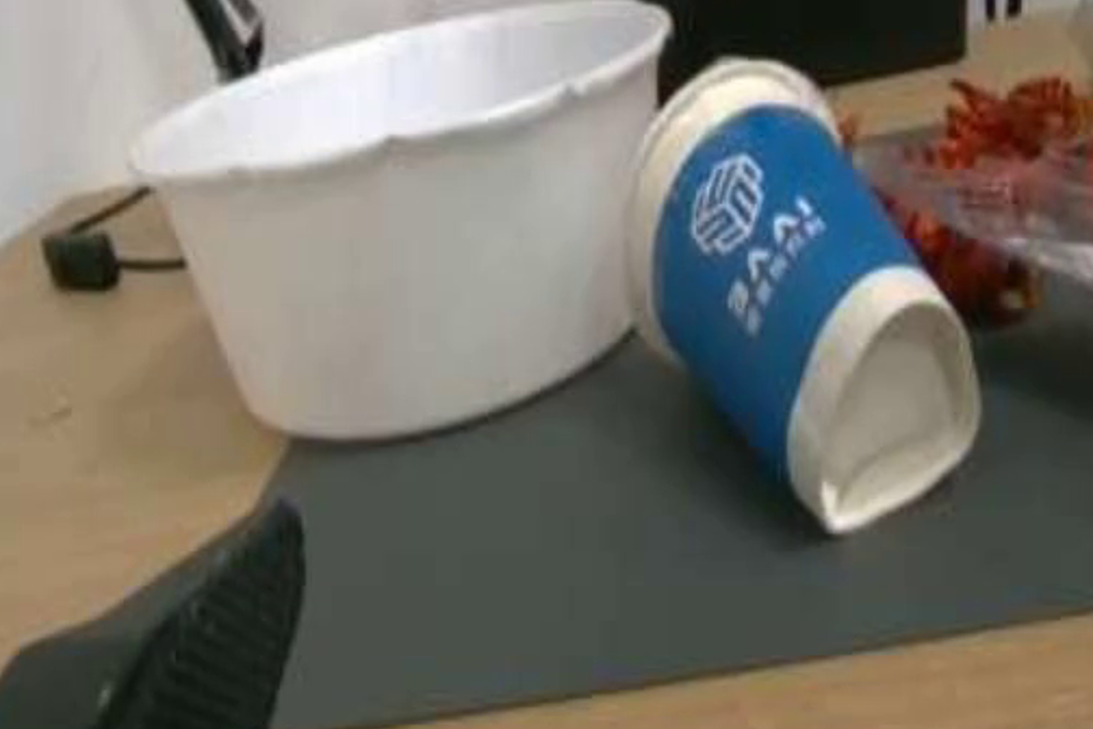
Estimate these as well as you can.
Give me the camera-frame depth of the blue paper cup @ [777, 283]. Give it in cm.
30.1 cm

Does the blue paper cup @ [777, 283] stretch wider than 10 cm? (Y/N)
N

